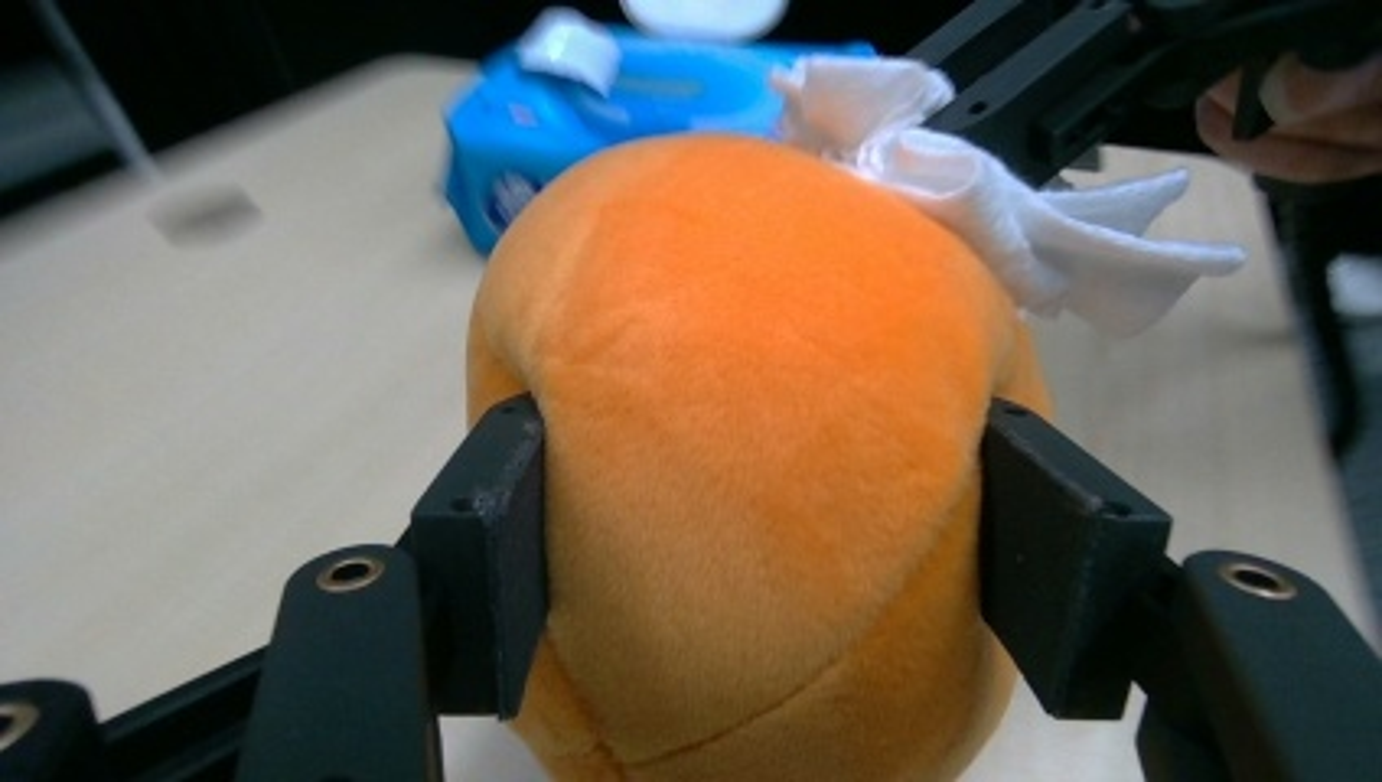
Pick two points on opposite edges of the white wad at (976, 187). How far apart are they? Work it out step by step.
Actual span: about 7.6 cm
Endpoints: (786, 111), (1197, 277)
Apparent span = sqrt((1197 - 786)^2 + (277 - 111)^2) = 443 px
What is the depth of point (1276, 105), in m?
0.146
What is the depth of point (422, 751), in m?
0.046
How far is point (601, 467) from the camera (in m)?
0.078
